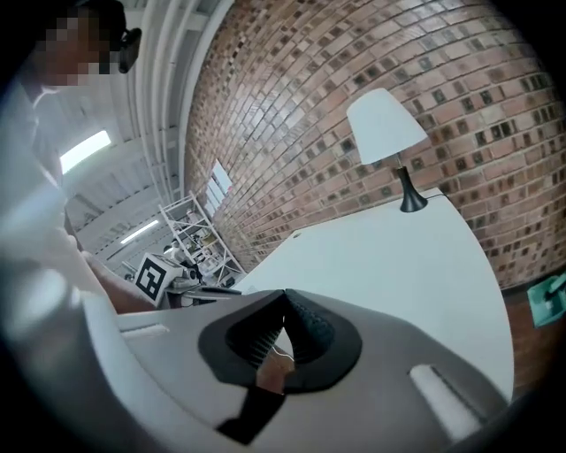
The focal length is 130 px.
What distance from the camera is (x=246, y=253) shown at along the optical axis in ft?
6.060

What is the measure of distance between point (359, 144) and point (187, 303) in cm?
54.7

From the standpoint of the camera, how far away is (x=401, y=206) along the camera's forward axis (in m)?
0.371

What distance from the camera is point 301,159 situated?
2.090ft

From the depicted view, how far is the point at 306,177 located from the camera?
674mm

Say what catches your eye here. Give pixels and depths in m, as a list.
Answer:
- lamp (388, 133): 0.236 m

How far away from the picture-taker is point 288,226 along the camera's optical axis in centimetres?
96.2

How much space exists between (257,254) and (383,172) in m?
1.476

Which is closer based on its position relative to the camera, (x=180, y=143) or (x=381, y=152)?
(x=381, y=152)

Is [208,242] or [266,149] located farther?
[208,242]

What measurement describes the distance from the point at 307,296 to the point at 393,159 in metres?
0.578

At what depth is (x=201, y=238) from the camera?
2.157m

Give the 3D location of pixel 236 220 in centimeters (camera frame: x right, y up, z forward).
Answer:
(-54.9, 5.7, 149.6)

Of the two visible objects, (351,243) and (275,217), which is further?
(275,217)

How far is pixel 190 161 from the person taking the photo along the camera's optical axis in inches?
62.27

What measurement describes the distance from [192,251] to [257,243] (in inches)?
57.11

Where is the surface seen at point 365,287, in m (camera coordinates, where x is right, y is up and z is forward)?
(0.164, -0.125, 0.228)

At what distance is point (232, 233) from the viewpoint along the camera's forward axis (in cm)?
178.9
